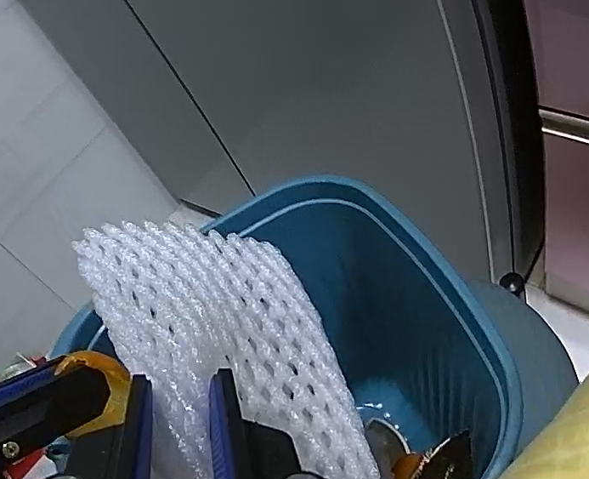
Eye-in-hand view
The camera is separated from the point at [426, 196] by 70 cm.
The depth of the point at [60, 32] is 99 cm.
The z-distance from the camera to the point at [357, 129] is 68 cm.
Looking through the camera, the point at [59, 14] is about 92 cm away.
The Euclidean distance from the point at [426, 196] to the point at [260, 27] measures 31 cm.
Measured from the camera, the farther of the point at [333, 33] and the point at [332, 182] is the point at [333, 33].
